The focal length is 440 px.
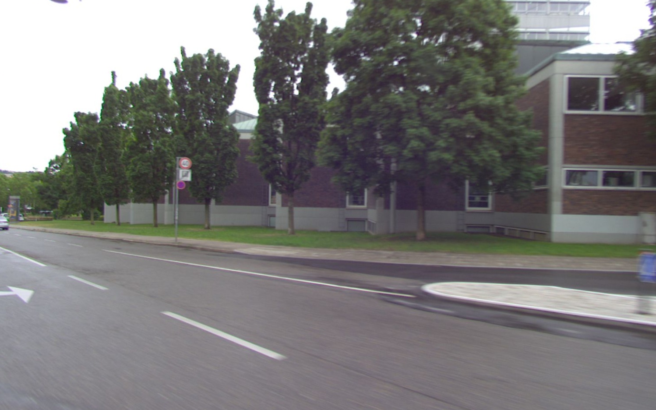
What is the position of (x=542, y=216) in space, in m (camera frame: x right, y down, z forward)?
(10.02, 0.53, 20.41)

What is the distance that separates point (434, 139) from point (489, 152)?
2025mm

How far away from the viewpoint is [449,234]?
82.7ft

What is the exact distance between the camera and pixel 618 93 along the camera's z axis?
21.0 metres

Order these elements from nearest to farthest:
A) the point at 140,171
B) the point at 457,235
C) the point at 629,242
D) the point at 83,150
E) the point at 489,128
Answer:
the point at 489,128
the point at 629,242
the point at 457,235
the point at 140,171
the point at 83,150

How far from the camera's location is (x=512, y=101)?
1632 cm

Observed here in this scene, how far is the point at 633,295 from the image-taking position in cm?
833

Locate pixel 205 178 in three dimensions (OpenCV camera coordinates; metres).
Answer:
(-9.33, -2.00, 33.14)

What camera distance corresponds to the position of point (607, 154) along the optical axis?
19.4m

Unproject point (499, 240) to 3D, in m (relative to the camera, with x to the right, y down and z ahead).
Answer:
(7.99, 1.62, 20.34)

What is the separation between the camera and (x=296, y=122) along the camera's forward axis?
29931mm

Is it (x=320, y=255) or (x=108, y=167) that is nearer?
(x=320, y=255)

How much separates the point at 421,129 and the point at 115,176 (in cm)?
4390

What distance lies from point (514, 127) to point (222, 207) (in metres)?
29.1

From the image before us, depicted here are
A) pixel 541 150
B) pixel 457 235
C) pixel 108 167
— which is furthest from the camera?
pixel 108 167

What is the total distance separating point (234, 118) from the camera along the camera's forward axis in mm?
48575

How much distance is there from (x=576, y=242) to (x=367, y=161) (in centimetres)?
992

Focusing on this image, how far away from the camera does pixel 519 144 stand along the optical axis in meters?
17.7

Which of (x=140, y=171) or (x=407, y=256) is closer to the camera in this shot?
(x=407, y=256)

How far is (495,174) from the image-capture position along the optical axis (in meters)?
18.3

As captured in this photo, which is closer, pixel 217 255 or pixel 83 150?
pixel 217 255

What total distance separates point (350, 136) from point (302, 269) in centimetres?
1019

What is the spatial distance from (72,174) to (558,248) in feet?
228
